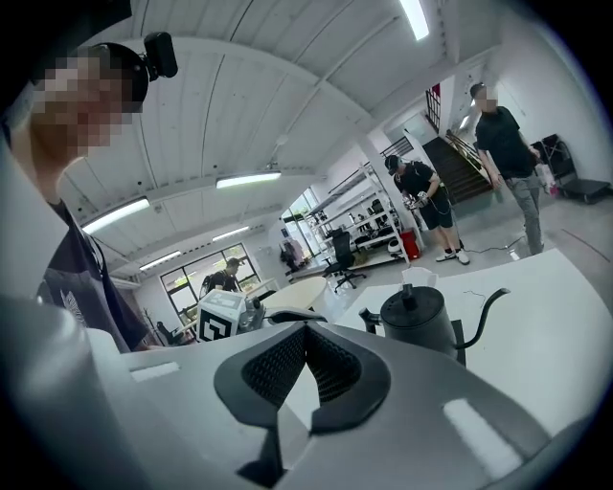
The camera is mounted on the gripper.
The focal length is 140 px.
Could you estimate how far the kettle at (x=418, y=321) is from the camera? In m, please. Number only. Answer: 0.152
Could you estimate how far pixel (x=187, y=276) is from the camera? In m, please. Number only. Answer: 3.964
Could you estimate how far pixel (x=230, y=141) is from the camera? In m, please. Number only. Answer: 1.596
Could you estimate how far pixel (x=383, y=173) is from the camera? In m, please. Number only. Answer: 2.471
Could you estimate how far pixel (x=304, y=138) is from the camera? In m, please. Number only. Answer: 2.276
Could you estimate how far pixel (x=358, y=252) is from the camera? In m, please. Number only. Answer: 2.951
